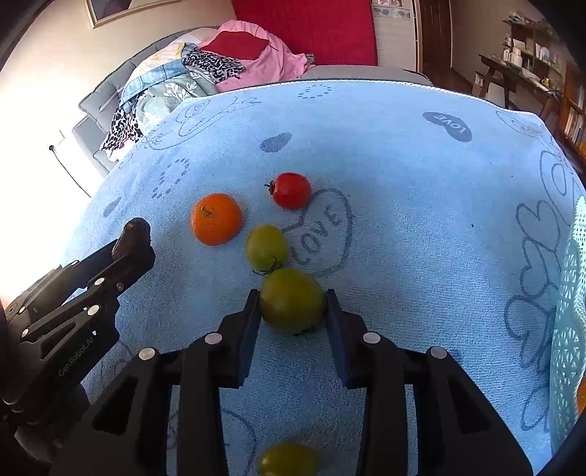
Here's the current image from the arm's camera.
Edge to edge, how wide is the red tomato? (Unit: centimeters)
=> 3.0 cm
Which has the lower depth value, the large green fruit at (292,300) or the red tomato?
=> The large green fruit
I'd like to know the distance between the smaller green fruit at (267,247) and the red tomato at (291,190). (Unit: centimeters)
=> 5.0 cm
